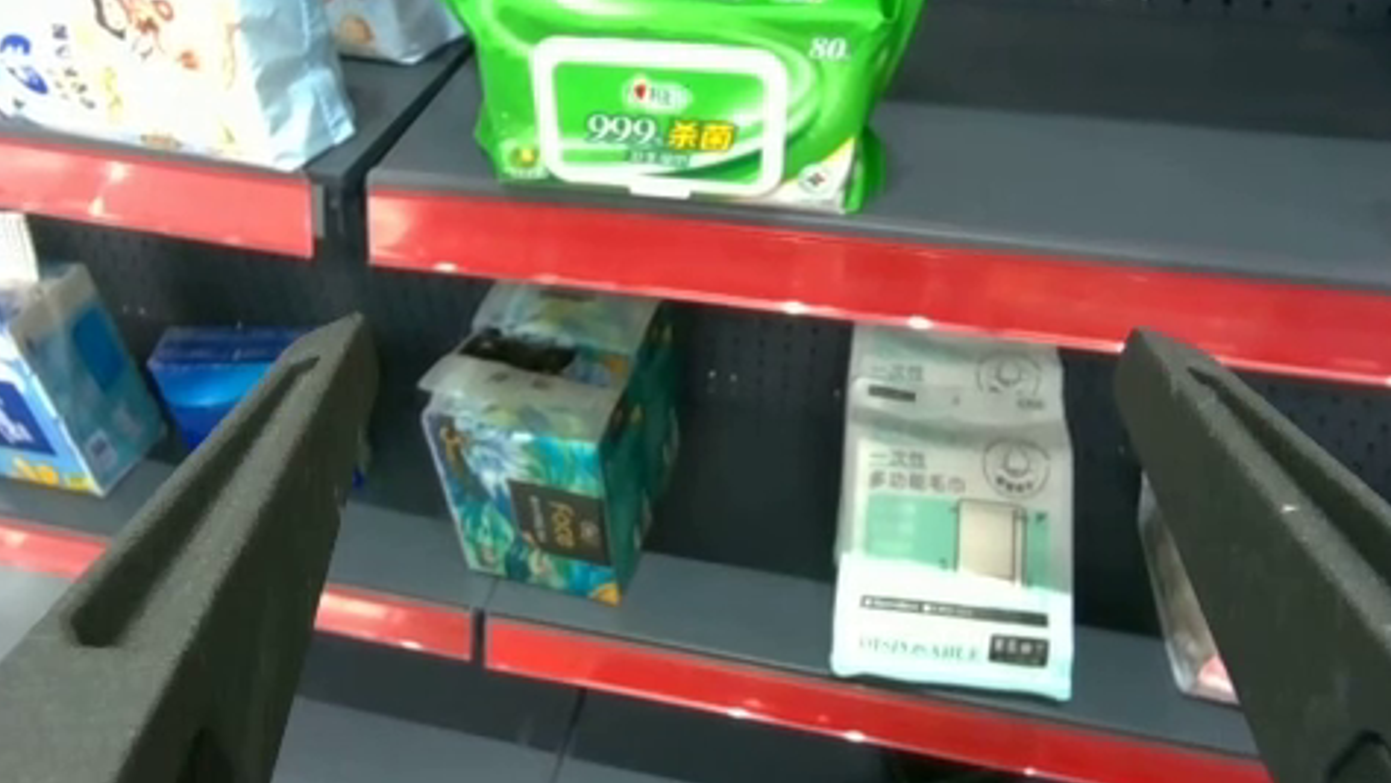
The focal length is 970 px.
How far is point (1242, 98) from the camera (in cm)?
55.1
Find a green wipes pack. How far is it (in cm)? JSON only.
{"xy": [685, 74], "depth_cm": 41.7}
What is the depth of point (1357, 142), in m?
0.51
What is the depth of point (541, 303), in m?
0.74
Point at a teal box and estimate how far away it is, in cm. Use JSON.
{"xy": [13, 350], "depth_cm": 70.5}
